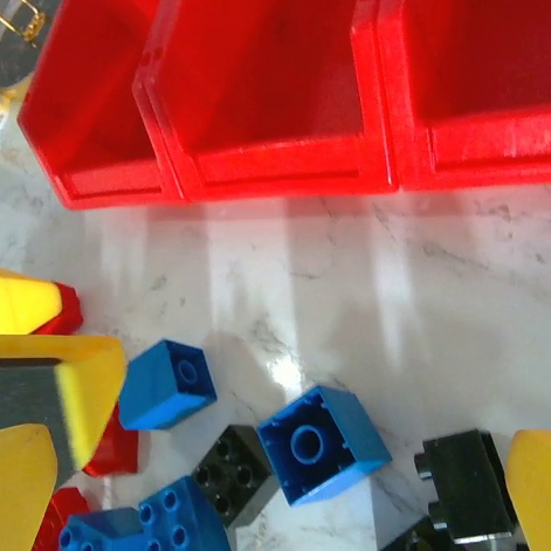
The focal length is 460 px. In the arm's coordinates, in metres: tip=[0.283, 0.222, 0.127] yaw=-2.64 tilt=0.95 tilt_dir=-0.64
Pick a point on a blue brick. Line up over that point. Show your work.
Blue brick: at (323, 445)
Where the gripper would land: (406, 460)
Gap right in the picture ≈ -0.026 m
Gap up in the picture ≈ 0.005 m
Picture right, in the arm's axes = (cos(yaw), sin(yaw)) = (cos(-2.64), sin(-2.64)) = (-0.877, -0.481)
Picture up, in the arm's axes = (-sin(yaw), cos(yaw)) = (0.481, -0.877)
Move = gap right * picture right + gap up * picture up = -0.026 * (-0.877, -0.481) + 0.005 * (0.481, -0.877) = (0.025, 0.008) m
New position = tip + move = (0.283, 0.222) + (0.025, 0.008) = (0.308, 0.230) m
Length of the move = sqrt(0.025^2 + 0.008^2) = 0.026 m
Already lined up (within 0.02 m)? 0.026 >= 0.02, so no
